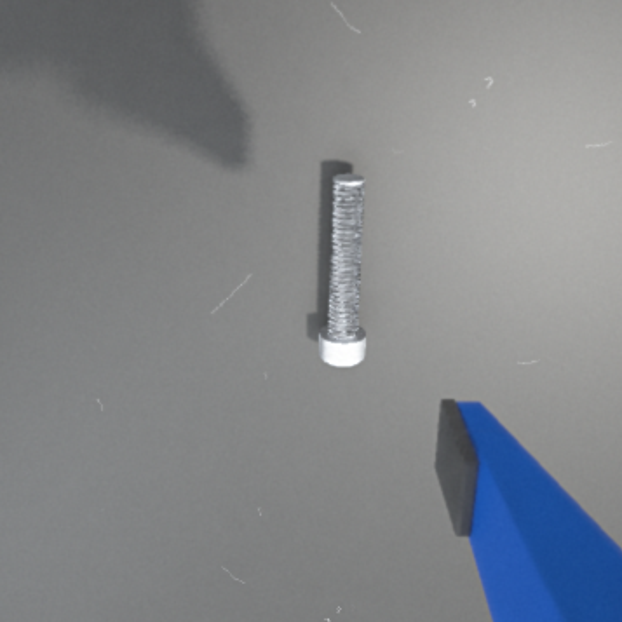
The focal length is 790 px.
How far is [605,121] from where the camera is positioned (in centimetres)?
19.5

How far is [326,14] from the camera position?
0.181 m

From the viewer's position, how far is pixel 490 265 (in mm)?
211

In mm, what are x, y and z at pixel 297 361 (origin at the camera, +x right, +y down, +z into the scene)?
(-4, 14, 222)

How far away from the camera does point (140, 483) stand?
0.786ft

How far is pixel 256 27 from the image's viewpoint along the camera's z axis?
0.595ft

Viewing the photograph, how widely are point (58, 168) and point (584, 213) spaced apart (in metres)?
0.133

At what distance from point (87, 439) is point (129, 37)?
11.6 centimetres

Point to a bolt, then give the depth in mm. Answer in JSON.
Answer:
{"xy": [345, 276], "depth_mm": 200}

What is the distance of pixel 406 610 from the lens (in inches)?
10.47

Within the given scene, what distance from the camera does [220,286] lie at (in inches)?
8.30

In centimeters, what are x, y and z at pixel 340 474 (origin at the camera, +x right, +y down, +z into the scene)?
(0.9, 4.9, 24.0)

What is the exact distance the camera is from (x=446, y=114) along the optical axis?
0.631 feet
